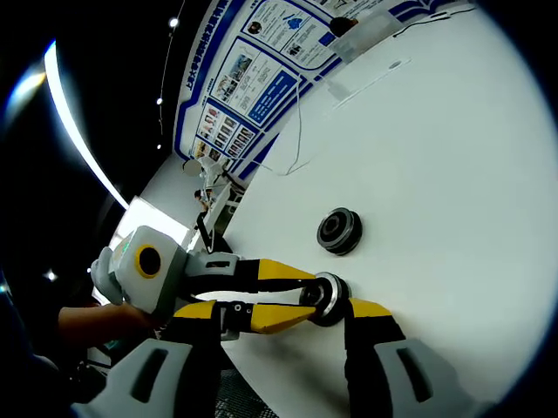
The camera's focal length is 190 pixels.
**Compute the depth of the held wheel at (326, 294) in camera coordinates. Tell me briefly.**
The held wheel at (326, 294) sits about 4.8 inches away.

**What's the z-distance of the spot at pixel (221, 220) from the camera? Tell me briefly.**
Its depth is about 87.4 inches.

**What's the depth to the spot at pixel (246, 361)? Tell me briefly.**
Around 6.7 inches.

**Straight-line distance, the held wheel at (326, 294) to the spot at pixel (384, 266)? Tell me briefly.**
Straight line: 1.9 inches.

